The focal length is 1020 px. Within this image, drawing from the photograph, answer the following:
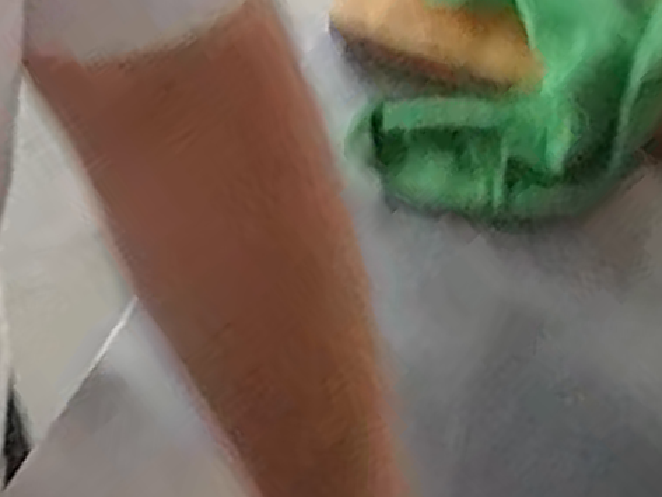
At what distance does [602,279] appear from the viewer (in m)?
0.586

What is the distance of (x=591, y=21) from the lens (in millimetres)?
630

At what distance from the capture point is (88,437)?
1.983 ft

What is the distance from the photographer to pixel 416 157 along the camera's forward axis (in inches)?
25.59

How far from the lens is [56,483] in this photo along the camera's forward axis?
603 millimetres

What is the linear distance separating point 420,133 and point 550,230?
108 mm

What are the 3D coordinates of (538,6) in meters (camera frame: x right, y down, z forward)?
(0.136, -0.159, 0.653)

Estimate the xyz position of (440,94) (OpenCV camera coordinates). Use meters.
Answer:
(0.071, -0.100, 0.651)

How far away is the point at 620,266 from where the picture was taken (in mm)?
582

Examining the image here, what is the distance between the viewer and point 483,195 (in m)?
0.627

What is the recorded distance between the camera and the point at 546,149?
61.2 cm

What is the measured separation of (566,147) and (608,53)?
6.9 centimetres

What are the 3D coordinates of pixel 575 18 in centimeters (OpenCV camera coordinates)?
(15.6, -14.7, 63.2)

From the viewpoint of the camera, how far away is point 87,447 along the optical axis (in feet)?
1.981
